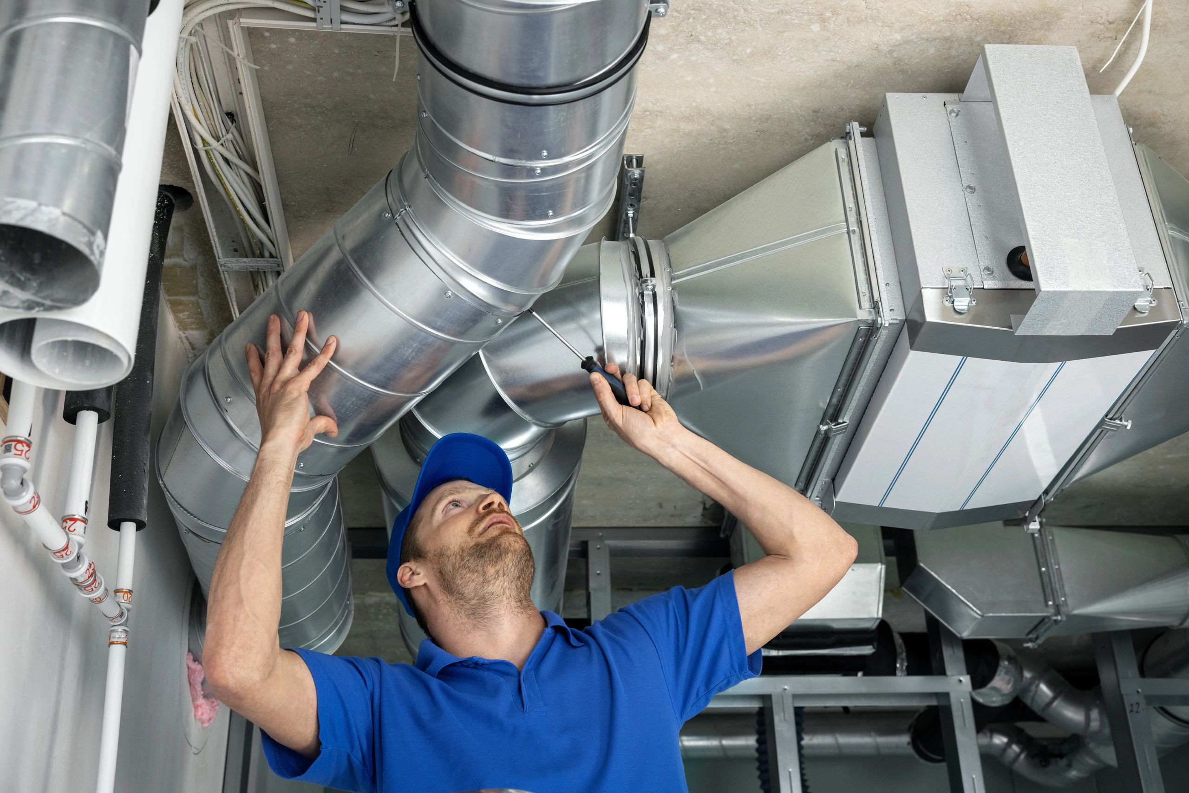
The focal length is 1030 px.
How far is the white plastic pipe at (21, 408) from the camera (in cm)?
134.4
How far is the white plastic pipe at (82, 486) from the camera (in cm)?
150.7
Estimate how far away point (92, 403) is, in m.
1.57
